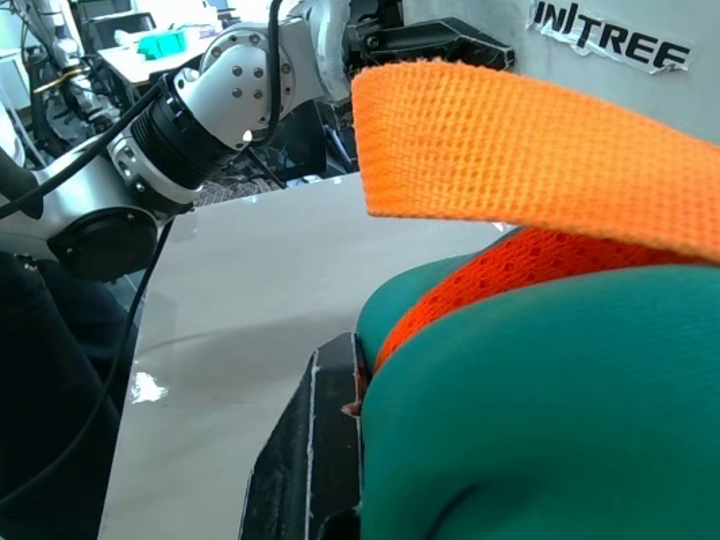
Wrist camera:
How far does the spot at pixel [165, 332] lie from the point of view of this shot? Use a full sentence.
From the lens, the spot at pixel [165, 332] is about 47.0 cm away.

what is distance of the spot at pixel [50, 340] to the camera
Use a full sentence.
The estimated depth of the spot at pixel [50, 340] from the camera is 69.6 cm.

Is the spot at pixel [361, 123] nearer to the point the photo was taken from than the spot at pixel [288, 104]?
Yep

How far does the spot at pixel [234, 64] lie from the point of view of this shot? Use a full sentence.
The depth of the spot at pixel [234, 64] is 29.9 cm.

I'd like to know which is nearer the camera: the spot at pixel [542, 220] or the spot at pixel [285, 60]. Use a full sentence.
Comparing the spot at pixel [542, 220] and the spot at pixel [285, 60], the smaller distance from the camera belongs to the spot at pixel [542, 220].

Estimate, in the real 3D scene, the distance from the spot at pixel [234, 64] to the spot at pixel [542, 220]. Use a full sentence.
distance from the spot at pixel [234, 64] to the spot at pixel [542, 220] is roughly 28.4 cm

